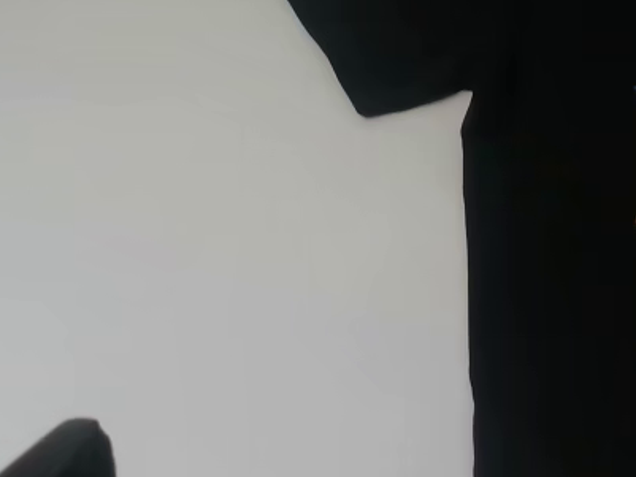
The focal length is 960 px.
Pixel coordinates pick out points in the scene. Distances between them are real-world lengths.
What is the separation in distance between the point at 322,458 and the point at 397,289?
3.60 inches

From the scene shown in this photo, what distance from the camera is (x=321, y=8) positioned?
1.902 ft

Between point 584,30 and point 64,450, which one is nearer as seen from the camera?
point 64,450

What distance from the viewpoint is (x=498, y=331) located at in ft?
1.425

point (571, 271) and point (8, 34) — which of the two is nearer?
point (571, 271)

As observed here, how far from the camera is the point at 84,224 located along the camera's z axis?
0.487 metres

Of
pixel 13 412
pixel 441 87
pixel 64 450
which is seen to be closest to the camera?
pixel 64 450

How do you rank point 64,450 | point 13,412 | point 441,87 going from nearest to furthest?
point 64,450 → point 13,412 → point 441,87

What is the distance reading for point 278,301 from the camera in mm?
454

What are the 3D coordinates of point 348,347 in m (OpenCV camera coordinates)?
(0.014, 0.050, 0.437)

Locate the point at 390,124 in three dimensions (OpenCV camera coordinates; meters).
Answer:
(0.040, -0.062, 0.522)

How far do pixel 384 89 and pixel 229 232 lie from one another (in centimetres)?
12.6

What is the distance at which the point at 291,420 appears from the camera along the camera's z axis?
41.6 cm

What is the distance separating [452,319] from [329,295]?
2.33 inches

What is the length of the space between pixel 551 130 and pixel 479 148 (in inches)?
1.60

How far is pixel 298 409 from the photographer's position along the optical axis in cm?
41.9

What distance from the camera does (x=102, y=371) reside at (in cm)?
43.5

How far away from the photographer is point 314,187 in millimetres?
496

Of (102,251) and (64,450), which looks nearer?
(64,450)

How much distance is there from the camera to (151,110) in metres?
0.534

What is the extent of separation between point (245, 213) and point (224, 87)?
0.092 metres

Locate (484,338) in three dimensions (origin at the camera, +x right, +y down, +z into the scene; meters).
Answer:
(0.075, 0.045, 0.433)

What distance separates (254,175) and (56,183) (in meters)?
0.100
